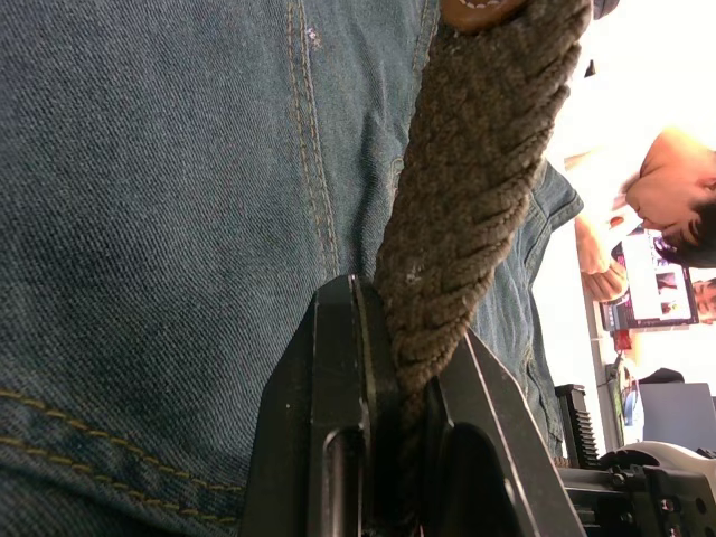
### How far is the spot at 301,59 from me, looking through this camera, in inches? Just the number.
5.9

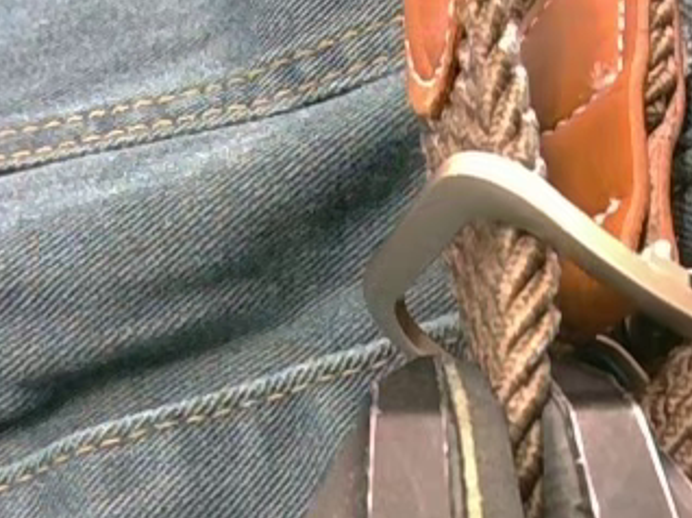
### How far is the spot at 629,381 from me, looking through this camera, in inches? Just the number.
3.2

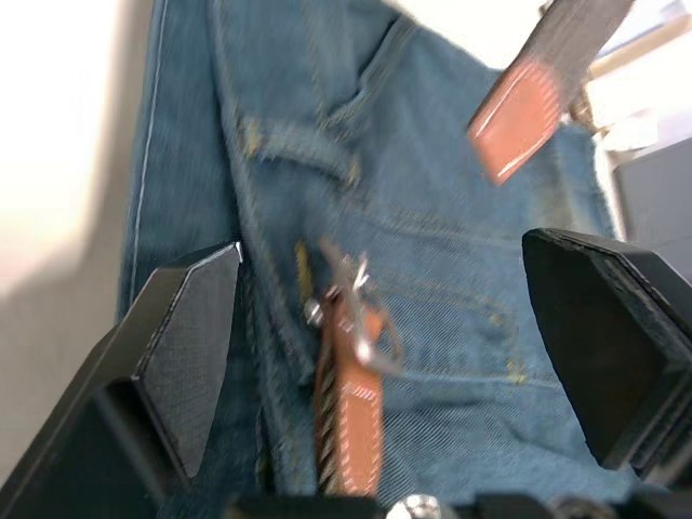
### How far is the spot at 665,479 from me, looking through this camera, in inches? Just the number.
2.4

